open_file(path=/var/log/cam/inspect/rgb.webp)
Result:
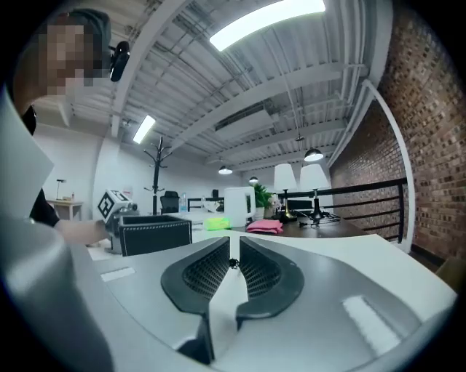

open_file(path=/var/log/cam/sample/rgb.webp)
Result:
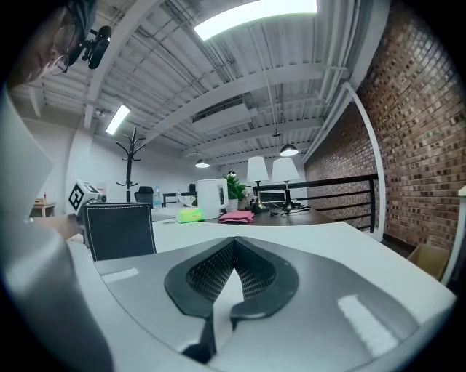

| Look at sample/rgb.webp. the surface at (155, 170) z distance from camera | 11 ft. |
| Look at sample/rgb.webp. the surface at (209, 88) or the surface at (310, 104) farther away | The surface at (310, 104). |
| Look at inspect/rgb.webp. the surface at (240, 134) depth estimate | 10 ft. |
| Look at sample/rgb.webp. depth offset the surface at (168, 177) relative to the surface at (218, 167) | -8 ft. |
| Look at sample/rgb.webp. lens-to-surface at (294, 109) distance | 8 ft. |
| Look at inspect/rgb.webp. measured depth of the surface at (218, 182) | 17 ft. |
